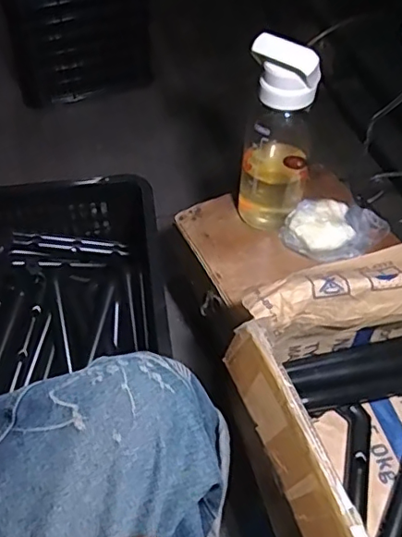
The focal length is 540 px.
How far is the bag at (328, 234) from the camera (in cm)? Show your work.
Opposite edges: (287, 216), (389, 234)
True size ≈ 14.5 cm
Size in pixels = sqrt((389 - 287)^2 + (234 - 216)^2) = 104 px
Depth = focal length * true size / size in pixels = 540 * 14.5 / 104 = 75.3 cm
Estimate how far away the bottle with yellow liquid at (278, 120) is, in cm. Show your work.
Opposite edges: (287, 39), (271, 230)
True size ≈ 25.3 cm
Size in pixels = sqrt((287 - 271)^2 + (230 - 39)^2) = 192 px
Depth = focal length * true size / size in pixels = 540 * 25.3 / 192 = 71.2 cm
